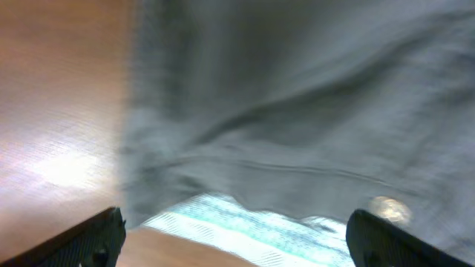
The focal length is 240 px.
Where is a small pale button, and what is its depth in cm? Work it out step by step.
Position in the image: (390, 208)
Endpoints: (372, 200), (410, 218)
Span in pixels = sqrt((410 - 372)**2 + (218 - 200)**2) = 42 px
Physical span ~ 2.9 cm
Depth = focal length * physical span / span in pixels = 240 * 2.9 / 42 = 16.6 cm
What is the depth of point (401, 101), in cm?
16.3
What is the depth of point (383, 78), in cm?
16.3
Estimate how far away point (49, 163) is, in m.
0.225
